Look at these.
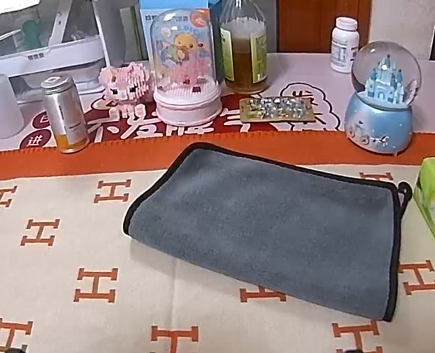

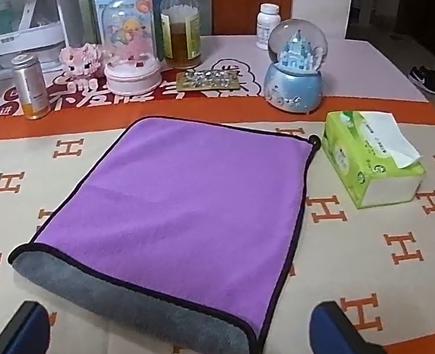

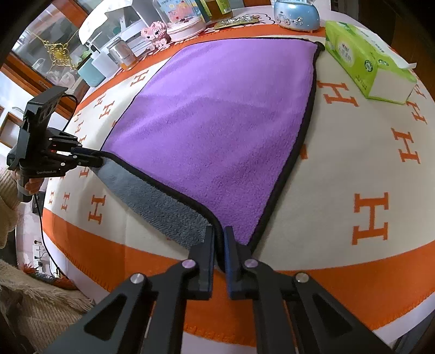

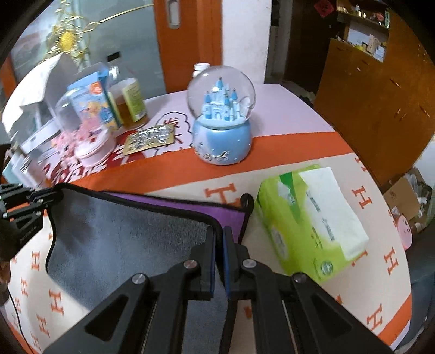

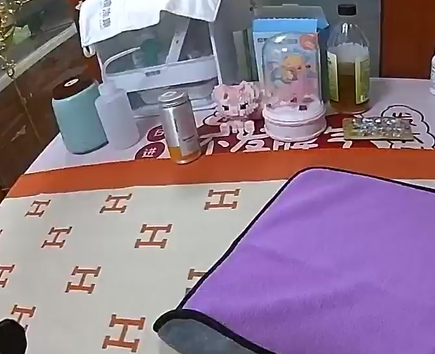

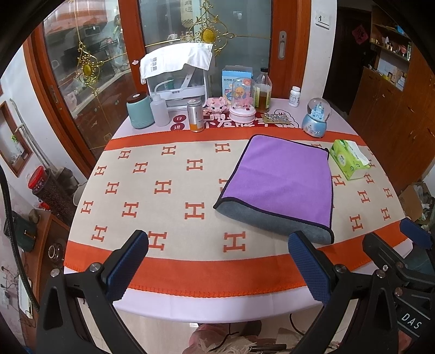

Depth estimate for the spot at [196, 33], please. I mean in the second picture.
About 68.5 centimetres.

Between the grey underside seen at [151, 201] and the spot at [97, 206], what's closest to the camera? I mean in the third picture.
The grey underside seen at [151, 201].

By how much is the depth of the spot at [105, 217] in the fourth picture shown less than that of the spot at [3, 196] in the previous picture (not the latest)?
123.8 centimetres.

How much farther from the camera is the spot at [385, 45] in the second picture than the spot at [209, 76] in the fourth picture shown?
259.2 centimetres.

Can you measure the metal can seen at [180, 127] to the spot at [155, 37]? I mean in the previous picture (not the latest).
About 23.4 centimetres.

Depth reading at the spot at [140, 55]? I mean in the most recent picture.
About 55.7 centimetres.

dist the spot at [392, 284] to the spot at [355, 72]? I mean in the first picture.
About 30.2 centimetres.

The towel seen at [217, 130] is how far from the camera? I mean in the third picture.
About 16.8 centimetres.

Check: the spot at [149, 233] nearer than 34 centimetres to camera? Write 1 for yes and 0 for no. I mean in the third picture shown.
1

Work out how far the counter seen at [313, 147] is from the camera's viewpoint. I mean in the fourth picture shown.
About 30.8 centimetres.

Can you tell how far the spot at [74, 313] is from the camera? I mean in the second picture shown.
About 35.0 centimetres.

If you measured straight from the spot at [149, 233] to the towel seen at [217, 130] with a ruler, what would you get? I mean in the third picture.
About 13.2 centimetres.

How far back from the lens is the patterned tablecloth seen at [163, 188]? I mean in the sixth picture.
About 43.5 centimetres.

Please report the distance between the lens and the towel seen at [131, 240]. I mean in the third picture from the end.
About 14.5 centimetres.

